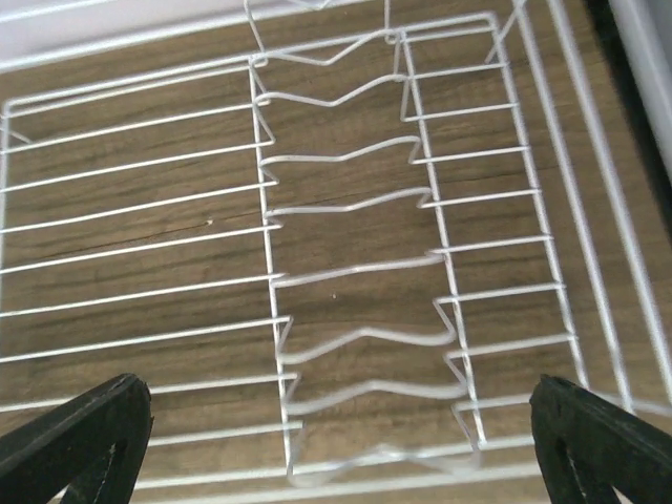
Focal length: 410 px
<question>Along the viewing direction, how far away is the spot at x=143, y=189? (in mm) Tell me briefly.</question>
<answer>The depth of the spot at x=143, y=189 is 307 mm.</answer>
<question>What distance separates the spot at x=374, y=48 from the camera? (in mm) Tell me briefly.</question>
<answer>In camera coordinates, the spot at x=374, y=48 has a depth of 314 mm.</answer>
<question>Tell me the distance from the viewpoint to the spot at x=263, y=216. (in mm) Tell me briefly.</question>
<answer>The range from the camera to the spot at x=263, y=216 is 291 mm.</answer>
